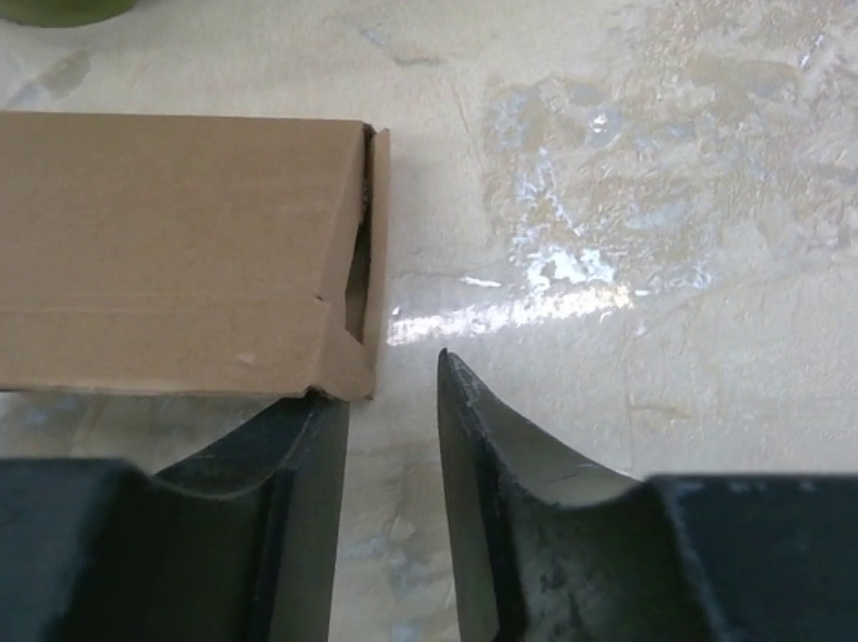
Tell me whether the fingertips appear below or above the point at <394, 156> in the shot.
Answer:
below
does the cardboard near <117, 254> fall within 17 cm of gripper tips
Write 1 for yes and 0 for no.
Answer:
1
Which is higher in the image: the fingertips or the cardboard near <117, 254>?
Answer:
the cardboard near <117, 254>
